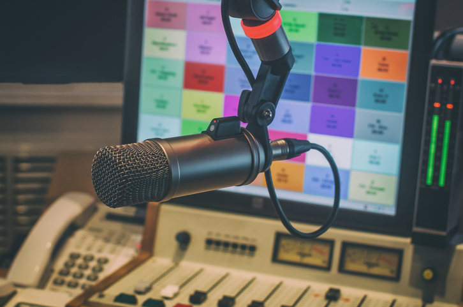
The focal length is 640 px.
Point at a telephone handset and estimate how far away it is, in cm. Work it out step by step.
Location: (48, 237)
Endpoints: (13, 282), (83, 193)
Apparent span = √((83 − 13)² + (282 − 193)²) = 113 px
Physical span ≈ 16.6 cm
Depth = focal length × physical span / apparent span = 640 × 16.6 / 113 = 94.0 cm
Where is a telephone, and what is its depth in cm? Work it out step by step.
Location: (77, 244)
Endpoints: (7, 276), (143, 214)
Apparent span = √((143 − 7)² + (276 − 214)²) = 149 px
Physical span ≈ 22.2 cm
Depth = focal length × physical span / apparent span = 640 × 22.2 / 149 = 95.4 cm
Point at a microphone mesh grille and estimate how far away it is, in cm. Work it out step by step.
Location: (131, 174)
Endpoints: (92, 179), (169, 169)
Apparent span = √((169 − 92)² + (179 − 169)²) = 78 px
Physical span ≈ 6.7 cm
Depth = focal length × physical span / apparent span = 640 × 6.7 / 78 = 55.0 cm
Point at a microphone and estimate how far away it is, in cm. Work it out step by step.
Location: (182, 165)
Endpoints: (92, 179), (310, 146)
Apparent span = √((310 − 92)² + (179 − 146)²) = 220 px
Physical span ≈ 19.4 cm
Depth = focal length × physical span / apparent span = 640 × 19.4 / 220 = 56.4 cm
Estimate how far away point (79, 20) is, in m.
0.85
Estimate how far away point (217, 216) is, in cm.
93.7
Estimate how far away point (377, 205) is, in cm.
88.7
